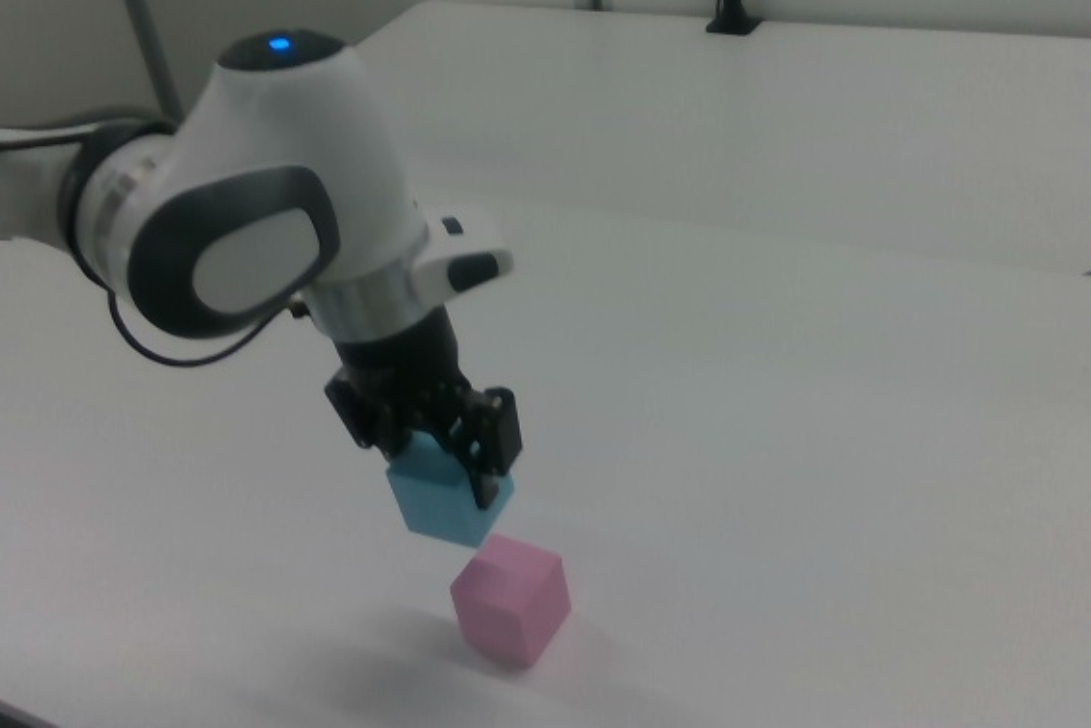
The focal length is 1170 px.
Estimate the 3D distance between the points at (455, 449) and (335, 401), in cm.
9.6
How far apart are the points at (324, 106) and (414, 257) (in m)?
0.113
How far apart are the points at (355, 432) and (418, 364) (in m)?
0.123
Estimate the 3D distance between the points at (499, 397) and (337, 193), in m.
0.187
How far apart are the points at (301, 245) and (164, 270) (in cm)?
7.1
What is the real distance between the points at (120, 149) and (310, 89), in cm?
11.8
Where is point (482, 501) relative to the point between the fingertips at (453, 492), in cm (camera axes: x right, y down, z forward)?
2.3, 0.1, -2.8
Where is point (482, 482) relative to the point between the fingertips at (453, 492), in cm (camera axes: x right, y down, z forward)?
2.3, -1.4, -3.6
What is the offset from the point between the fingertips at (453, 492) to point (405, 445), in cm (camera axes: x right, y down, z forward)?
-3.4, -3.4, -0.7
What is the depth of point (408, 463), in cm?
83.5
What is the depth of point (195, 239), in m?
0.585
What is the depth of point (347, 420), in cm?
81.6
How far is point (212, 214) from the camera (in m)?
0.589
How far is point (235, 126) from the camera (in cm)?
60.7
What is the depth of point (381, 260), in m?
0.675
